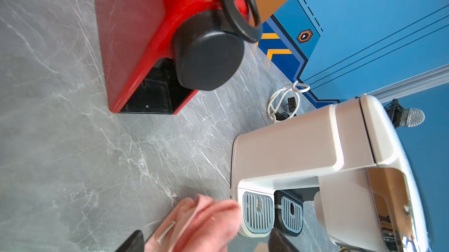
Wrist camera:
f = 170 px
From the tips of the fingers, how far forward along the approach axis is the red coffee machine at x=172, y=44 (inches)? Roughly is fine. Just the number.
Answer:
3
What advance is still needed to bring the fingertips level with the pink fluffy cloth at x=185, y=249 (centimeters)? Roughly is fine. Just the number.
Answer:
6
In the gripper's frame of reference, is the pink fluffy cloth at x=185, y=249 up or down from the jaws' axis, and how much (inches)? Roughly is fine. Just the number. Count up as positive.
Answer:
-4
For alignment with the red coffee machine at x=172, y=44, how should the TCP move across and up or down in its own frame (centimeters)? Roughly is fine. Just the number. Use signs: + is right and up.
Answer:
-3, 10
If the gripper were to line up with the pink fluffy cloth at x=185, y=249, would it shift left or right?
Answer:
left
